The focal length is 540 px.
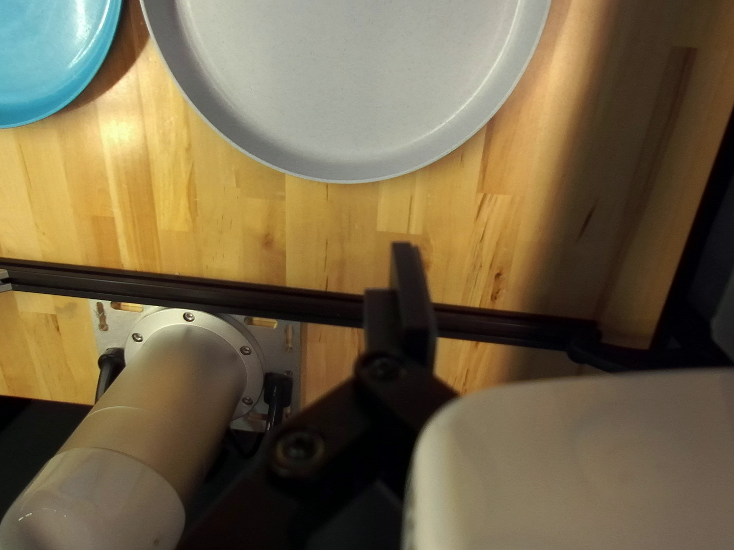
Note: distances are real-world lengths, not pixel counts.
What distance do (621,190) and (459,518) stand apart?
0.375 m

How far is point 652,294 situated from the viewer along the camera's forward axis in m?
0.422

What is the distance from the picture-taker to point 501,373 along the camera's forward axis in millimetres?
463

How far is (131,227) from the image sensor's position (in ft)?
1.423

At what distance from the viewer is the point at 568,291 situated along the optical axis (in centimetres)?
42.7

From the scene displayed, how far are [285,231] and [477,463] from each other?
0.367 meters

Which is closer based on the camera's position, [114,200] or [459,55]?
[459,55]

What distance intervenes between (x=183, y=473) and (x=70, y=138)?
0.262m

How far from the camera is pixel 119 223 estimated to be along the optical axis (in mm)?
433

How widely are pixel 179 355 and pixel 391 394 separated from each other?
349mm

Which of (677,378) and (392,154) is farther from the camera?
(392,154)

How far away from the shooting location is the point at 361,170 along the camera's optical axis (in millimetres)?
380

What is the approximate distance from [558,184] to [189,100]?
10.29 inches

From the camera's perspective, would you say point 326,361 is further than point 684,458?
Yes

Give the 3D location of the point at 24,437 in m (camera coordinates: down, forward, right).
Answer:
(0.174, 0.567, -0.366)

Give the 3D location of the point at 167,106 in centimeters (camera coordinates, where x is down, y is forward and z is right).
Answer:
(-12.2, 38.6, -14.4)

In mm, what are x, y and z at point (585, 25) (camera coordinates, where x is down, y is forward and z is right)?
(-155, 341, 136)

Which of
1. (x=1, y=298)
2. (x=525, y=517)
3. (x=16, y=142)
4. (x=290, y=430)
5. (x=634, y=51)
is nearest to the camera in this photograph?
(x=525, y=517)

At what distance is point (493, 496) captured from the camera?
0.066m

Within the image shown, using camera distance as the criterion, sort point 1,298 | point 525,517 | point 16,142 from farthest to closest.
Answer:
1. point 1,298
2. point 16,142
3. point 525,517

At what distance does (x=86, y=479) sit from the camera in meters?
0.309

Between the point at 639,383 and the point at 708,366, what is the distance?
37.4 cm

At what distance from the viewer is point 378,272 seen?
433 mm
